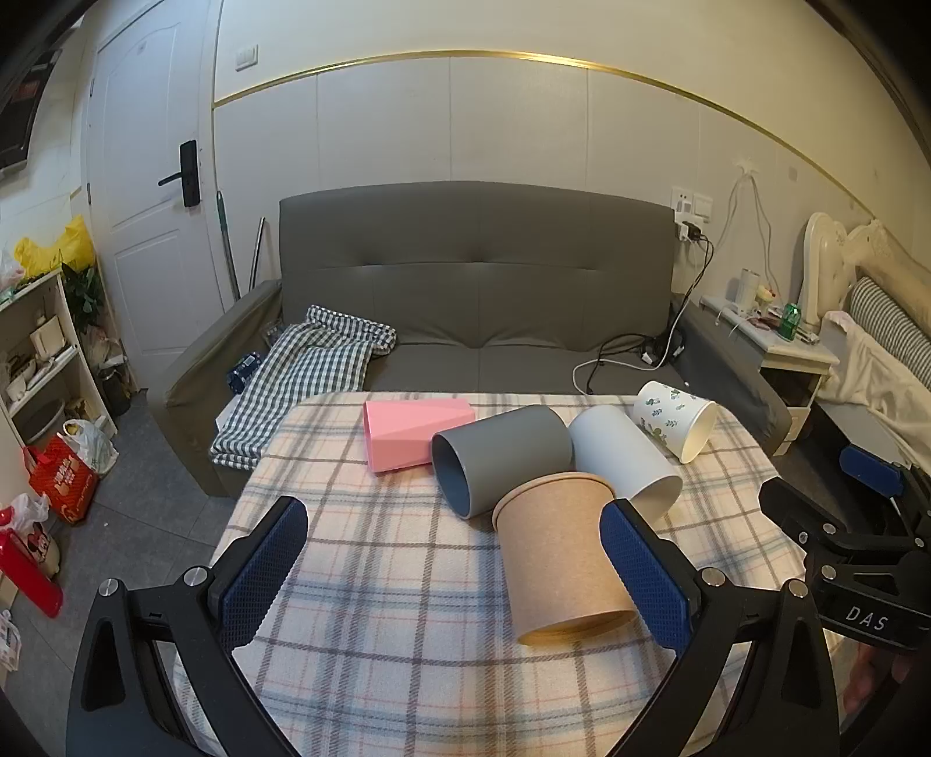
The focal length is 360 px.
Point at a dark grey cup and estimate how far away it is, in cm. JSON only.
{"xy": [500, 459], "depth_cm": 25.5}
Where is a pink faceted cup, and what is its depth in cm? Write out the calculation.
Position in the image: (413, 431)
Edges: (418, 399), (420, 465)
Span in the image = sqrt((420 - 418)**2 + (465 - 399)**2) = 66 px
Actual span ~ 5.8 cm
Distance = focal length * actual span / span in the image = 360 * 5.8 / 66 = 31.6 cm
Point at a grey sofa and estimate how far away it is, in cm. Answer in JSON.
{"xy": [478, 290], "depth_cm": 92.0}
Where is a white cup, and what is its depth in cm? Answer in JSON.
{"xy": [626, 459], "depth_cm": 24.6}
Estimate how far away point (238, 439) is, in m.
0.611
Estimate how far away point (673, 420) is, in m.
0.310
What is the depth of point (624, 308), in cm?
91.0
